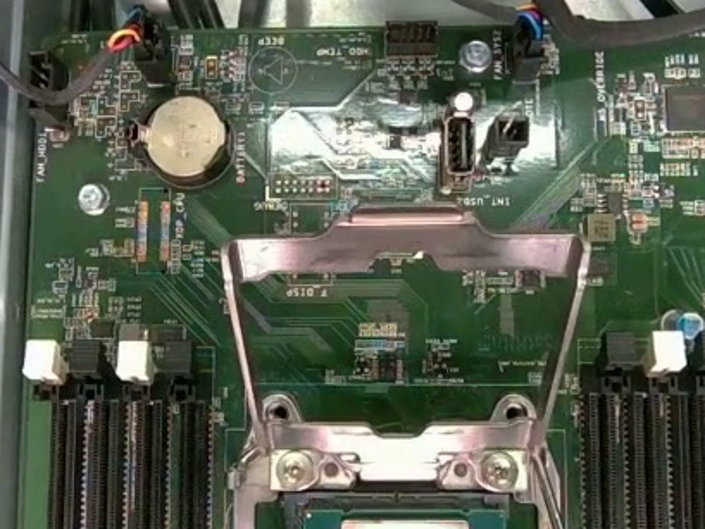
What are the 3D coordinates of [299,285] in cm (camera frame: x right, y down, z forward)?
(-1.3, 0.5, 16.5)

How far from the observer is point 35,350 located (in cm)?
14.7

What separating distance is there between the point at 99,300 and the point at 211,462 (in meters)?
0.048

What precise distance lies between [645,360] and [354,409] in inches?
2.61

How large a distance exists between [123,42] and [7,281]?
63 millimetres

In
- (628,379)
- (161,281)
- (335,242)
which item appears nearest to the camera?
(335,242)

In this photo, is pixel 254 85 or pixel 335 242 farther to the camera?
pixel 254 85

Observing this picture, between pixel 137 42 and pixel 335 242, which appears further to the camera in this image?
pixel 137 42

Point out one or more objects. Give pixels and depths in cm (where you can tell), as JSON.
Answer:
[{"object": "green board", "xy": [666, 245], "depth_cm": 16.4}, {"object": "cpu cover", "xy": [319, 248]}]

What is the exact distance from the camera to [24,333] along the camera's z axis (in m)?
0.166

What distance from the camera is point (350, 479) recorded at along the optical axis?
6.02 inches

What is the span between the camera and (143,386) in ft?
0.498

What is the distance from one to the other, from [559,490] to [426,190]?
77 mm

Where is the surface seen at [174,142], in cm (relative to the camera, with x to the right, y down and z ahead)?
(-4.3, -2.9, 16.5)

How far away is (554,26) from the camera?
0.512ft

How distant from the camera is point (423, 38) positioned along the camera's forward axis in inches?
6.72

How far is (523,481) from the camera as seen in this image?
0.151 meters

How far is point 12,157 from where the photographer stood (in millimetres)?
167
